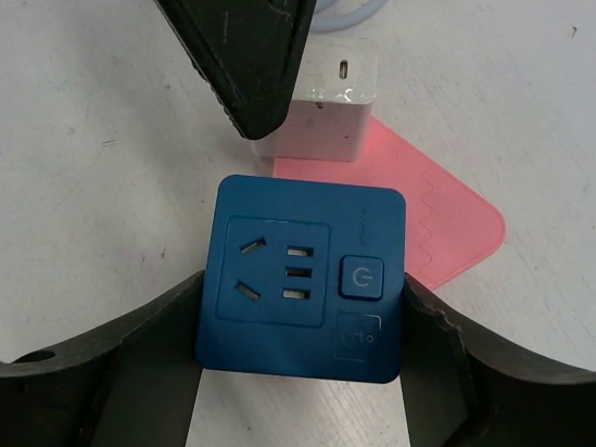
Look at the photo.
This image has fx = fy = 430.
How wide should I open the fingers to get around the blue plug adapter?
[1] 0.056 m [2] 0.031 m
[1]
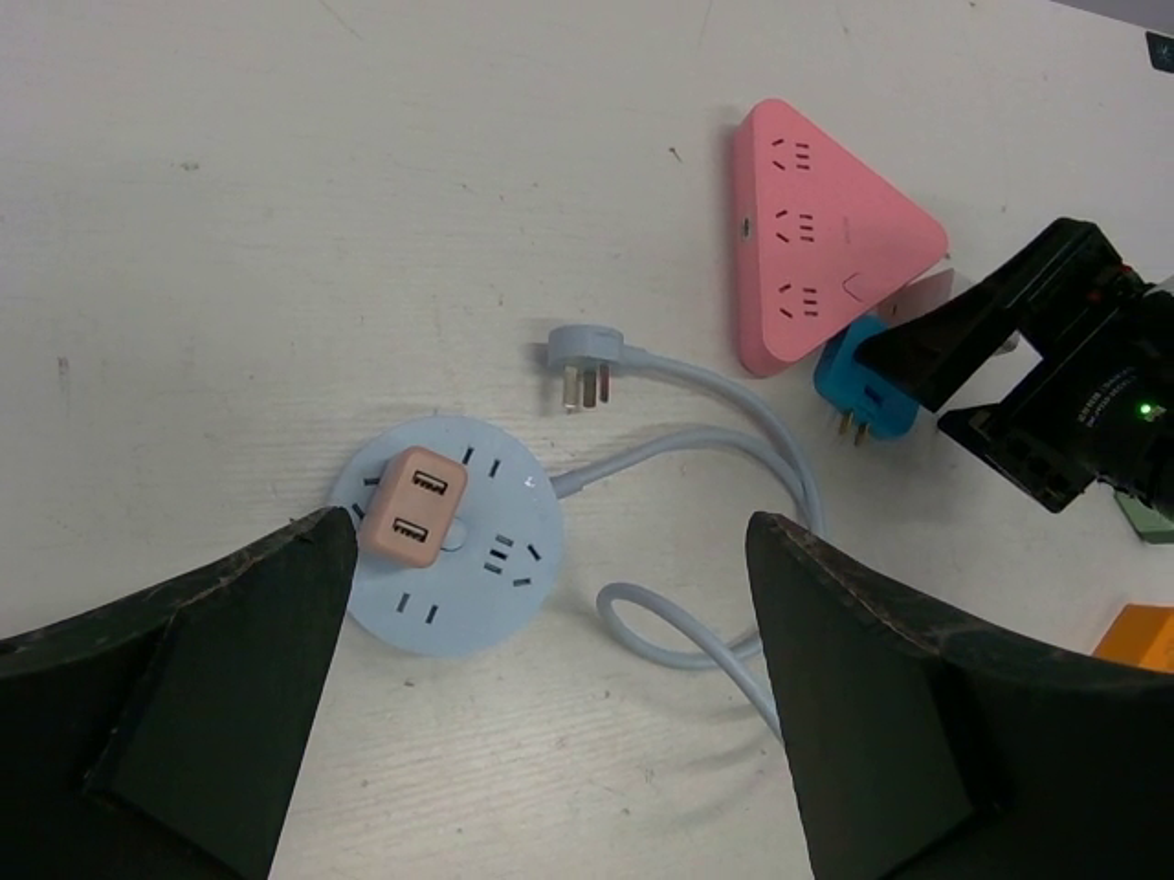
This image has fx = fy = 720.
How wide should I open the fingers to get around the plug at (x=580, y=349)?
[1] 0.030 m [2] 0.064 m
[1]
